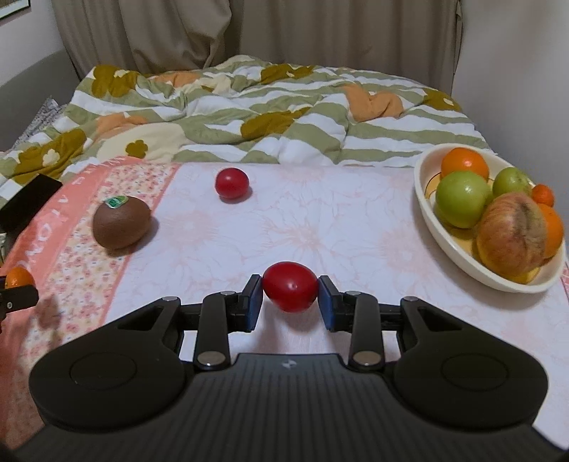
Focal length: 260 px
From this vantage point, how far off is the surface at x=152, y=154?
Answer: Approx. 63.6 cm
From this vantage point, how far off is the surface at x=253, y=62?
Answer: Approx. 105.5 cm
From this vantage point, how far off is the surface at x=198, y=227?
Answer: Approx. 23.5 cm
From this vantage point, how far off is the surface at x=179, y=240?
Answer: Approx. 22.5 cm
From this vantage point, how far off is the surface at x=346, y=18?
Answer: Approx. 96.7 cm
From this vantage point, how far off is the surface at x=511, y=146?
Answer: Approx. 67.3 cm
